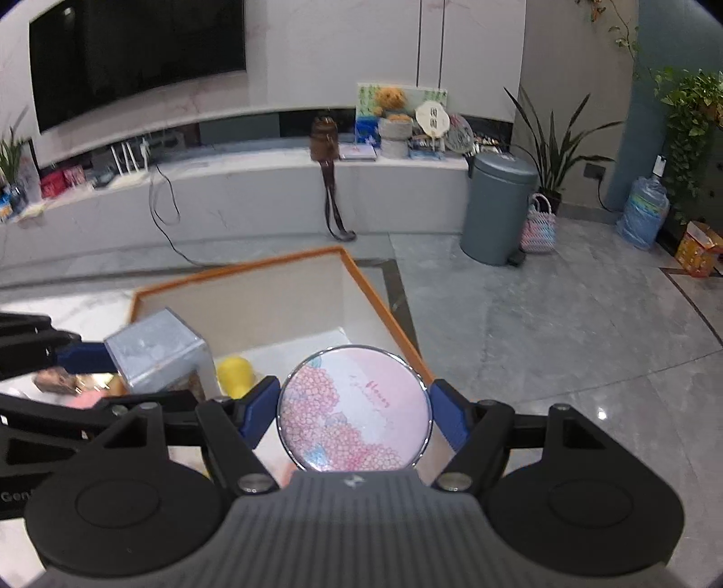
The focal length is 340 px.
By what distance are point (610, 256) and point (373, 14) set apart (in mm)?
1568

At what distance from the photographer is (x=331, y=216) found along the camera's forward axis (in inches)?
51.98

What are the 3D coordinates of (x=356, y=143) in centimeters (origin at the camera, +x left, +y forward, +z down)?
(0.2, 135.2, -69.5)

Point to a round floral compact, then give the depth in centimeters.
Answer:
(355, 410), 12.8 centimeters

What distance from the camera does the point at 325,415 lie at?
12.7 centimetres

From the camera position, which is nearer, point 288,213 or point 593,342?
point 593,342

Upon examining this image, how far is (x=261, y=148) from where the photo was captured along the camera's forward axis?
54.26 inches

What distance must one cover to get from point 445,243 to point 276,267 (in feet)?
3.751

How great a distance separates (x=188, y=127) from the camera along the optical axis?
1257mm

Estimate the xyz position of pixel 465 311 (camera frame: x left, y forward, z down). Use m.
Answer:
(-0.344, 1.041, 0.024)

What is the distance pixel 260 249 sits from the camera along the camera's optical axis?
1.299m

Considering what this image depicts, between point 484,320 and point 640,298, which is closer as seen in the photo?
point 484,320

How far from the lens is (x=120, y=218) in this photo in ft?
4.004

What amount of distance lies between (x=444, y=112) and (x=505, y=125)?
0.335 meters

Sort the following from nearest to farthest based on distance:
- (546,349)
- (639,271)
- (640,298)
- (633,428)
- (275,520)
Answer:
(275,520) → (633,428) → (546,349) → (640,298) → (639,271)

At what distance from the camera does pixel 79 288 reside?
3.670ft

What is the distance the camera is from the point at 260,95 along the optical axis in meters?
1.200

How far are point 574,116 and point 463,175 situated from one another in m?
0.592
